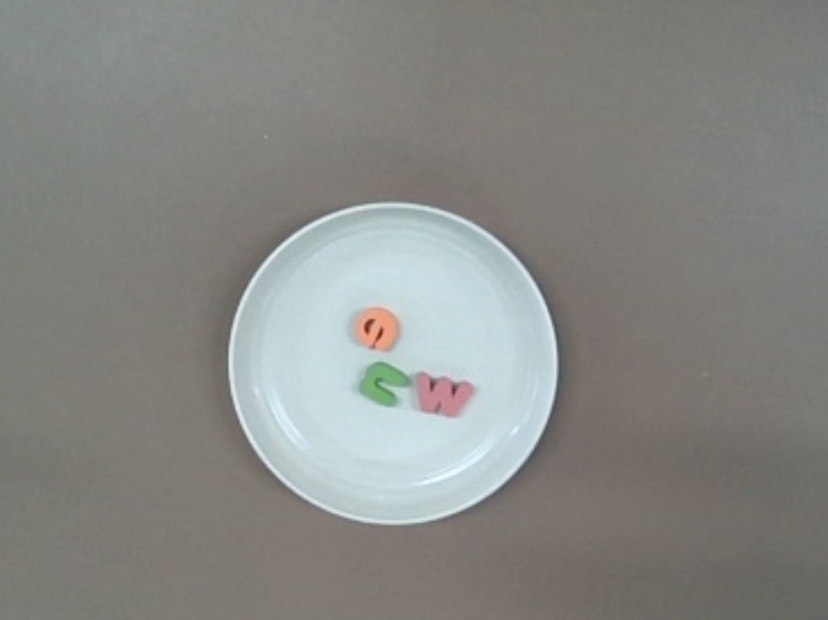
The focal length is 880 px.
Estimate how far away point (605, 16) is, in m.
0.50
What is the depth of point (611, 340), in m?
0.55
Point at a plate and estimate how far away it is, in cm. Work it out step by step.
Pixel: (408, 451)
Edge pixels: (229, 364), (557, 364)
Size in pixels = 557 − 229 = 328 px
Physical size ≈ 19.9 cm
Distance from the camera = focal length × physical size ÷ size in pixels = 880 × 19.9 ÷ 328 = 53.4 cm
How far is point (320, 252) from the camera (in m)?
0.53
